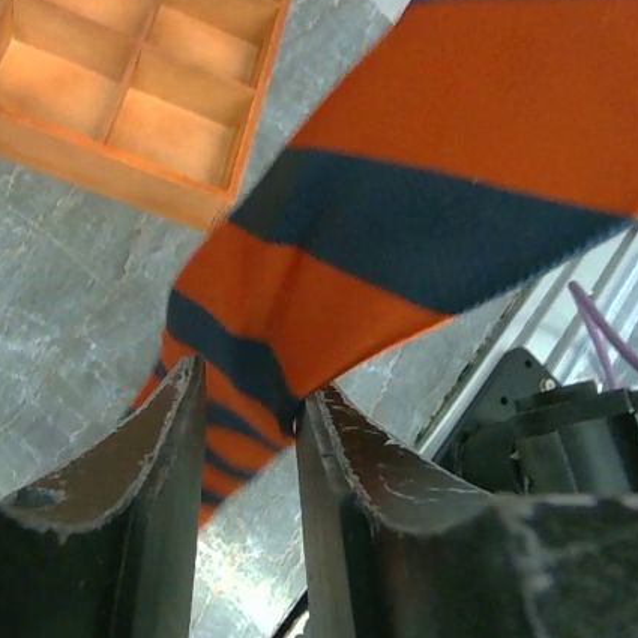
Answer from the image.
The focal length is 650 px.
Quick check: is the tray located at (69, 45) left or right of the hand in the frame? -> left
Quick check: if the gripper pushes 0.17 metres straight ahead, do the fingertips go beyond the tray located at (69, 45)? Reply YES or NO. -> NO
